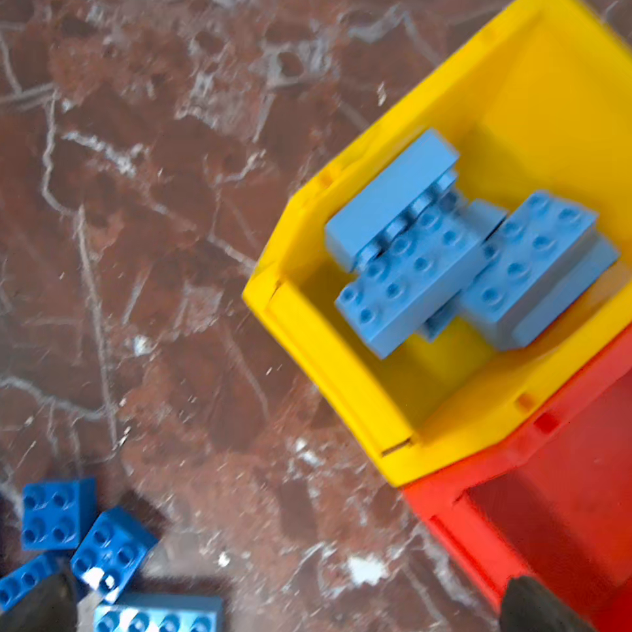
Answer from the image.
1. If a robot planned a grasp for the light blue brick at x=431, y=261 assuming it was the size of the yellow bin at x=553, y=108, would it underestimate or overestimate the object's width?
Overestimate.
2. Suppose the picture is shown in a mirror. Does the yellow bin at x=553, y=108 then appear on the left?
Yes.
